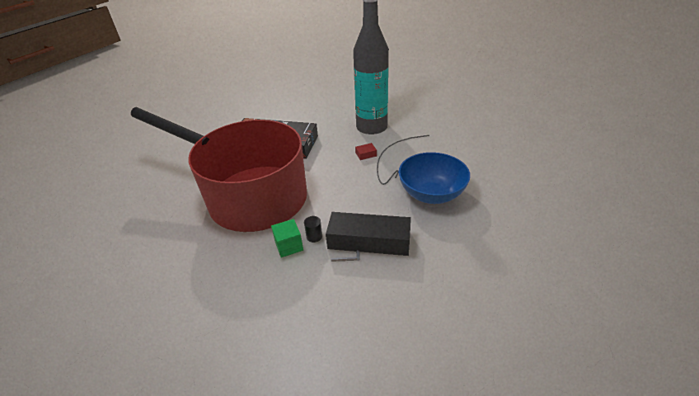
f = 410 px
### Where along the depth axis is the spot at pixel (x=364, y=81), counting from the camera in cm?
About 87.2 centimeters.

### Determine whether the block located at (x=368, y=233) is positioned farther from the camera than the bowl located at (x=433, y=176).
Nope.

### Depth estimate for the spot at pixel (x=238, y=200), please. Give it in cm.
About 67.7 centimeters.

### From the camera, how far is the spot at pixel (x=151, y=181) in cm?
About 85.8 centimeters.

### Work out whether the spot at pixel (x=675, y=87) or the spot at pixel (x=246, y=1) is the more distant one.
The spot at pixel (x=246, y=1).

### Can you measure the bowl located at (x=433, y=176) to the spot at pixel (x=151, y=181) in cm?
About 58.9 centimeters.

